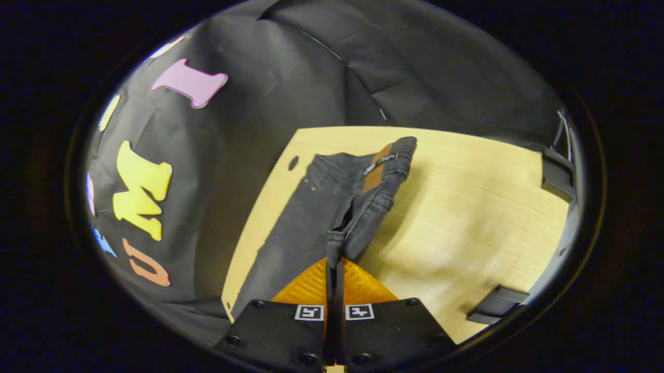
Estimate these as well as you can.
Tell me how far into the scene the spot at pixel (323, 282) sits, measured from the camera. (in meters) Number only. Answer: 0.095
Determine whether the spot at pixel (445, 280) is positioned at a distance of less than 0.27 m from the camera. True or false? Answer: true
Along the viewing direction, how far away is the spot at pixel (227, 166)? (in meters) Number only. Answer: 0.491
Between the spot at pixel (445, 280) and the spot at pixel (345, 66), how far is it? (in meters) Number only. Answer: 0.858
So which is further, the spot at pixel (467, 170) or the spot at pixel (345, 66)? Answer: spot at pixel (345, 66)
